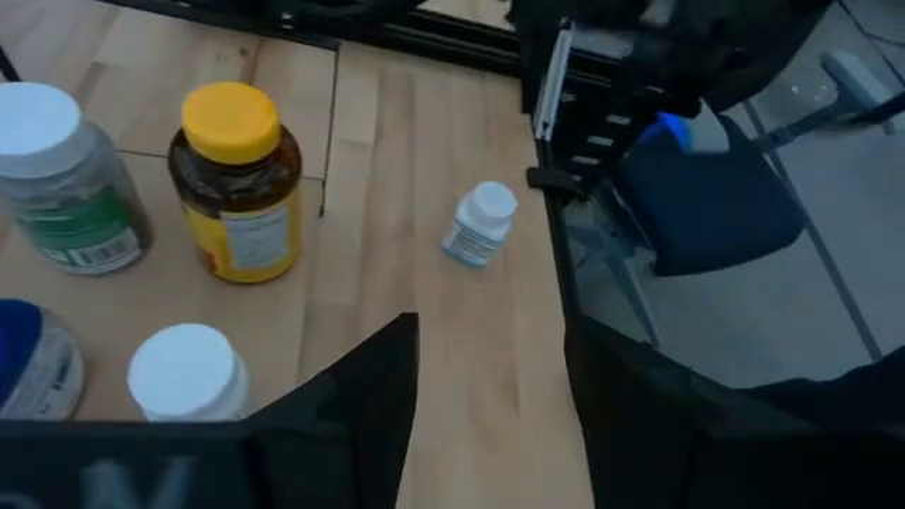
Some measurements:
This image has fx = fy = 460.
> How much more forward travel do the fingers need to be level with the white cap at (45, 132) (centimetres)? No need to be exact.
13 centimetres
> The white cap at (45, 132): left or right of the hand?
Left
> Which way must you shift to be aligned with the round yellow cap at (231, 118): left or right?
Left
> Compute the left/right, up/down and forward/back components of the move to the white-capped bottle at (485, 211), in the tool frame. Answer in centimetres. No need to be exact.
Right: 1 centimetre / down: 4 centimetres / forward: 27 centimetres
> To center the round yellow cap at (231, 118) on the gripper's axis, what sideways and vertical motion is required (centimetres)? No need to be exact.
Left: 13 centimetres / up: 4 centimetres
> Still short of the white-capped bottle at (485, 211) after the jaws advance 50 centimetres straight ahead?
Nope
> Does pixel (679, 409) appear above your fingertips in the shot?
Nope
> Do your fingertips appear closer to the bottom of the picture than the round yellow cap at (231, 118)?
Yep
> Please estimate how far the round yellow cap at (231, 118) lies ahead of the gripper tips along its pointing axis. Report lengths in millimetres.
148 millimetres
